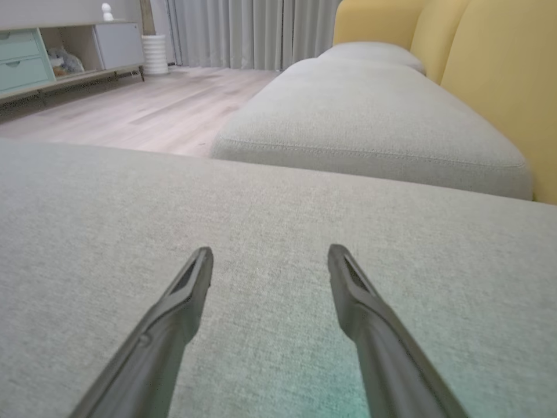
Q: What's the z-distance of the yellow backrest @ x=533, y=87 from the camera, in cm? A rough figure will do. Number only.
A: 57
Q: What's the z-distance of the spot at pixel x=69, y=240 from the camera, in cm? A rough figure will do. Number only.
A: 18
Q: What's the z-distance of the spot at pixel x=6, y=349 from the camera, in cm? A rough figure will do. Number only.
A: 11
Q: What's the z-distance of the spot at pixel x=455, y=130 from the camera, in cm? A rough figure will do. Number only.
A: 51
